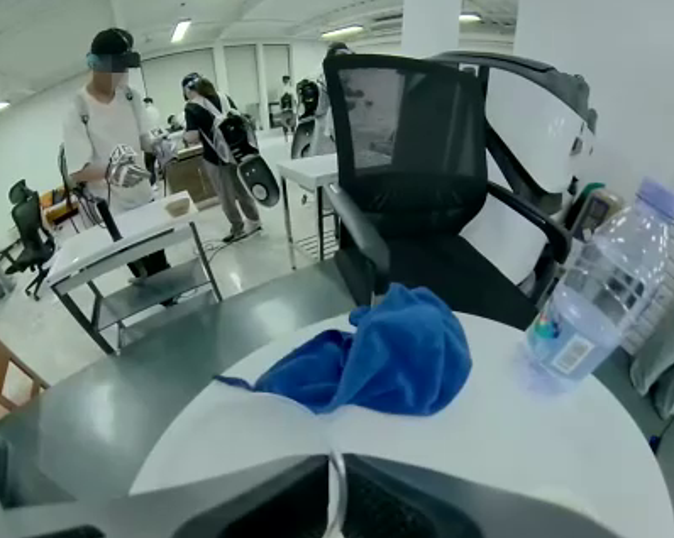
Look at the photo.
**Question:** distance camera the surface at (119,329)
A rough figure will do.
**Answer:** About 1124 millimetres.

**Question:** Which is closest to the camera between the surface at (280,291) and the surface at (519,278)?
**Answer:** The surface at (519,278).

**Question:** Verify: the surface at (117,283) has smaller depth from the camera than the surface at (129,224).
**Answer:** No.

